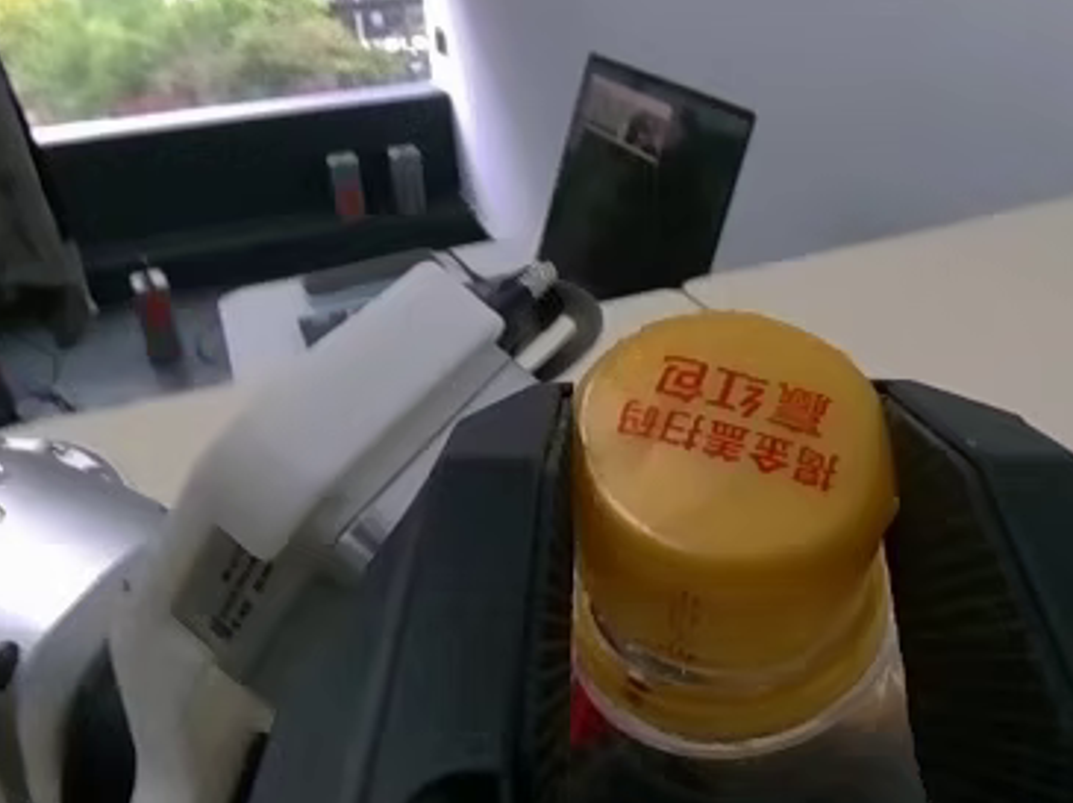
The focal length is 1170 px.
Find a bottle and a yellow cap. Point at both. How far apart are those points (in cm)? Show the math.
Bottle: at (783, 675), depth ≈ 9.4 cm
Yellow cap: at (730, 472), depth ≈ 8.8 cm
Gap in the image plane ≈ 1.8 cm
Depth gap = 9.4 - 8.8 = 0.6 cm
Total distance = √(gap in the image plane² + depth gap²) = √(1.8² + 0.6²) = 1.9 cm
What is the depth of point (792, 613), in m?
0.09
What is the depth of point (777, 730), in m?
0.10
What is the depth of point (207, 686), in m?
0.13
